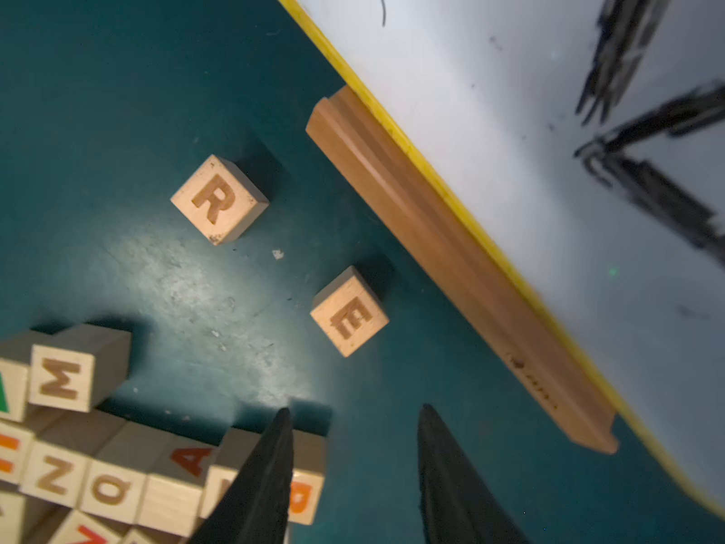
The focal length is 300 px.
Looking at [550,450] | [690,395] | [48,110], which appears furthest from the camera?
[550,450]

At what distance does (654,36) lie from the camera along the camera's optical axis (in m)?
0.076

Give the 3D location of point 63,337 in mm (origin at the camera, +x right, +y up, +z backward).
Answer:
(-160, -32, -154)

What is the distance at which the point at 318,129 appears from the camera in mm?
124

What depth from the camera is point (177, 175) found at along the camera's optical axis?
167 mm

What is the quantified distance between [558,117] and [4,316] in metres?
0.287

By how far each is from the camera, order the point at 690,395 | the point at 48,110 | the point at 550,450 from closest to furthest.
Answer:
the point at 690,395
the point at 48,110
the point at 550,450

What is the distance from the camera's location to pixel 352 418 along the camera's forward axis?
197mm

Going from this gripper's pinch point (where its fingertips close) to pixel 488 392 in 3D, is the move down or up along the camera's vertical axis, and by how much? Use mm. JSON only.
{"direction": "down", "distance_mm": 24}

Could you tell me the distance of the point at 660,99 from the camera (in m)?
0.083

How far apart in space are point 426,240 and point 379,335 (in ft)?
0.257

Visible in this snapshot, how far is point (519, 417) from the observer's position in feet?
0.682

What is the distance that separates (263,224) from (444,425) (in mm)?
136

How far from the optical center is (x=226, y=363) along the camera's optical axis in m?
0.183

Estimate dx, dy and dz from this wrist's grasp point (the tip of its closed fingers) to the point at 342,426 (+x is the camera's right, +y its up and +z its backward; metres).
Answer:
(-0.013, -0.043, -0.100)

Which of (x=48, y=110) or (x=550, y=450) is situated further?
(x=550, y=450)

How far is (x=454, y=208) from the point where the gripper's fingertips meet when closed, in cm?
9.6

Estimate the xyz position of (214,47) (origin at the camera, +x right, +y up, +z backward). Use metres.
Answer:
(-0.082, 0.116, -0.160)

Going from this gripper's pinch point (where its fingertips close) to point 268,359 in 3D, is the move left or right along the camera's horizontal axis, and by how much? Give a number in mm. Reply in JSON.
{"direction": "left", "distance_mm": 58}

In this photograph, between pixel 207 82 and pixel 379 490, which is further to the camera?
pixel 379 490

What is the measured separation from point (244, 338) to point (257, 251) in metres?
0.050

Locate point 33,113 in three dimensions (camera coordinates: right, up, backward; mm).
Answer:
(-181, 81, -155)

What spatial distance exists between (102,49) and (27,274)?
0.126 meters

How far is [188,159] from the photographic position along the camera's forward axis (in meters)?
0.166

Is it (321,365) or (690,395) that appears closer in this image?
(690,395)

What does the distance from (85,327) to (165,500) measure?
0.099 meters

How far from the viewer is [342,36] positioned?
12.7 cm
